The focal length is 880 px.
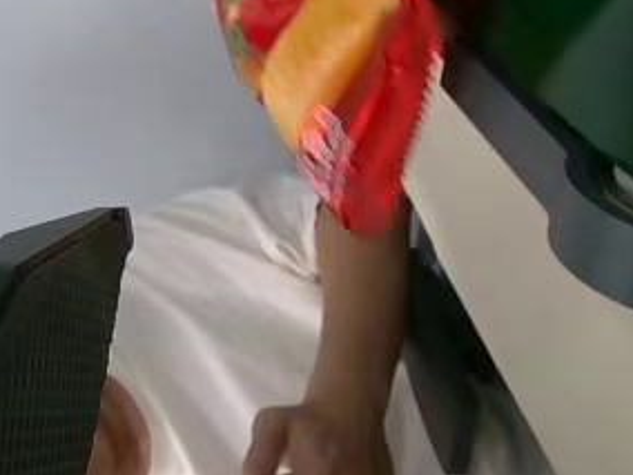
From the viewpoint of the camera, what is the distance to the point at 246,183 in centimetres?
87.2

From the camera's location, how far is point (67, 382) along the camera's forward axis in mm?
87

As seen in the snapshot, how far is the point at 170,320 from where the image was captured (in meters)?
0.763

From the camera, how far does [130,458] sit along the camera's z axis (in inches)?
26.30

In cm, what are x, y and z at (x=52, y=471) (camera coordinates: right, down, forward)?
(-2.4, 2.1, 8.3)

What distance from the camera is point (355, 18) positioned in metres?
0.123

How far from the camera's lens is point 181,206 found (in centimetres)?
86.1

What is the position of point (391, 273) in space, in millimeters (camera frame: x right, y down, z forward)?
(64, 30, 755)

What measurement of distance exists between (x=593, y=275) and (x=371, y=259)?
64.7cm

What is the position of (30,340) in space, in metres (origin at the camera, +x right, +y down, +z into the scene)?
(-0.025, 0.009, 0.079)

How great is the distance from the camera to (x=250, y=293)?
31.81 inches

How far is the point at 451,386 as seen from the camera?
2.181 feet

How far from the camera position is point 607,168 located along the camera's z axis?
0.102m
